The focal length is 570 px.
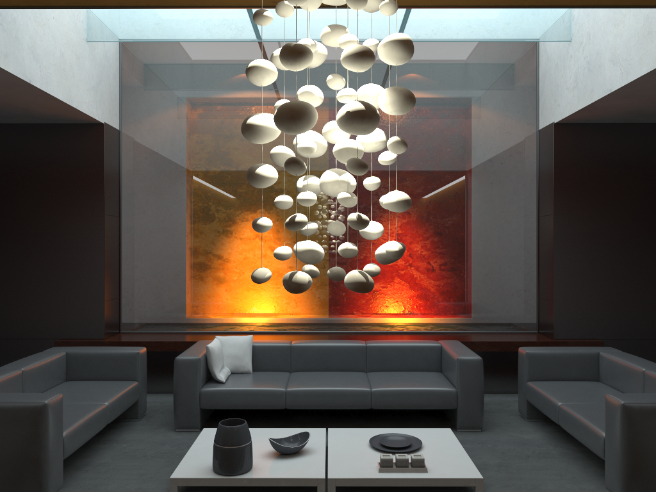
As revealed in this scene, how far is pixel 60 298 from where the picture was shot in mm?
6293

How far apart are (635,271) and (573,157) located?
1446mm

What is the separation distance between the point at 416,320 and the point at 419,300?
0.79 feet

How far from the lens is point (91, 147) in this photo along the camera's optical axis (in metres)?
6.29

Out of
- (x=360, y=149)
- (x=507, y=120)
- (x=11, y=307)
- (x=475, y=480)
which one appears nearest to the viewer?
(x=360, y=149)

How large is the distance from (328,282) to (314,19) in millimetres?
2923

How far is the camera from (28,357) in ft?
16.3

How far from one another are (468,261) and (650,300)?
78.6 inches

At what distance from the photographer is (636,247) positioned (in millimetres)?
6282

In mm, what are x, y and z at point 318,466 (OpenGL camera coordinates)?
(-67, -1489, -3833)

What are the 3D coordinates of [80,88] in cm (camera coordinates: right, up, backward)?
(-249, 159, -571)

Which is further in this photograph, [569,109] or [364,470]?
[569,109]

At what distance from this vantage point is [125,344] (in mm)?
6198

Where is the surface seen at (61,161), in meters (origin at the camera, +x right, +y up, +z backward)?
(-2.95, 0.94, -6.30)

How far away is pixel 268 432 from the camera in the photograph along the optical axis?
4.53m

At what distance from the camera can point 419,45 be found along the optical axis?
6.77 meters

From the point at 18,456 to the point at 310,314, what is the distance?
12.1 ft

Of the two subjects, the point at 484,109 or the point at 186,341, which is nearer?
the point at 186,341

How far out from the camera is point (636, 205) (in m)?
6.28

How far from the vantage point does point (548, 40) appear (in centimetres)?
584

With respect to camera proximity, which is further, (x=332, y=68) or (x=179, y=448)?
(x=332, y=68)

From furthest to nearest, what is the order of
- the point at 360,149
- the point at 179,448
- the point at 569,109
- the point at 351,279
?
the point at 569,109 → the point at 179,448 → the point at 360,149 → the point at 351,279

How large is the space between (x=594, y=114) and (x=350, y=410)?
394 centimetres
